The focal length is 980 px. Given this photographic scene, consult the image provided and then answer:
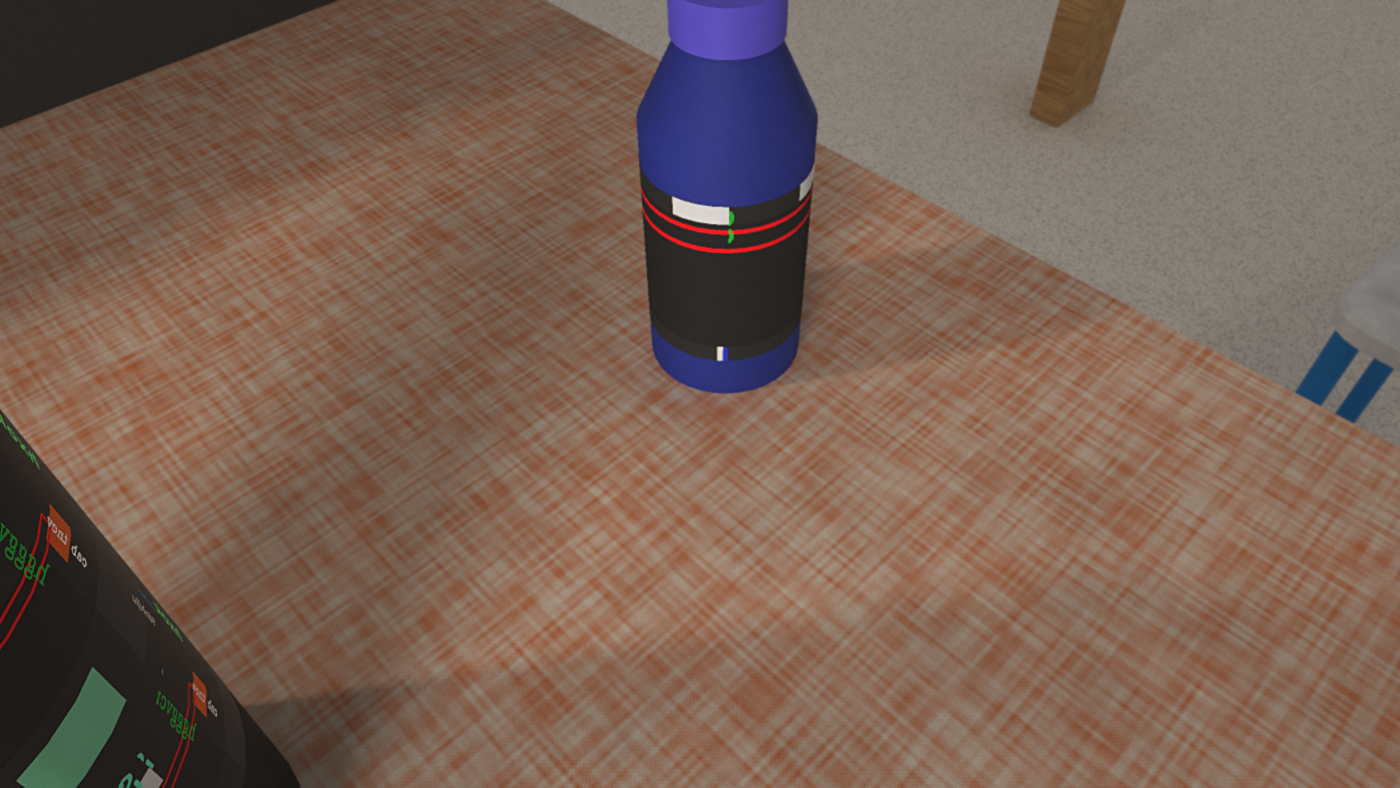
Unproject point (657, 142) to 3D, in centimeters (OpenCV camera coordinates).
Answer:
(-1.1, -6.5, 25.3)

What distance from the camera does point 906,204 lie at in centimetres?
37.6

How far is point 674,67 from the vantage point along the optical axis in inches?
9.67

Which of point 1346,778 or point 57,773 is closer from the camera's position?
point 57,773

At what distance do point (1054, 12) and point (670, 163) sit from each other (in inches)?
93.72

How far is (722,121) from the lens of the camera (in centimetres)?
24.4

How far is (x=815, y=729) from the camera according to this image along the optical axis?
23.6 cm

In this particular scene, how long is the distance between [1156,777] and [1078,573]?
55 millimetres

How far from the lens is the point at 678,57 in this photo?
0.801 ft

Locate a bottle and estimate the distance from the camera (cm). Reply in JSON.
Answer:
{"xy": [726, 194], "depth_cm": 25.4}

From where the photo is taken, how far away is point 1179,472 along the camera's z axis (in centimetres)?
28.7

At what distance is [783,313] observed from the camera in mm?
295

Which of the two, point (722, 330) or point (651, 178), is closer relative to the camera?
point (651, 178)

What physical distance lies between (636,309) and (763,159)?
10.2 centimetres

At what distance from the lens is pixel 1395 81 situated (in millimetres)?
2086

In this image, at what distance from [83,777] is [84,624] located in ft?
0.074

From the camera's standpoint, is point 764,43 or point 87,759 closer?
point 87,759

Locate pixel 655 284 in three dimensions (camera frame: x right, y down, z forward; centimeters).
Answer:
(-1.3, -3.3, 29.3)
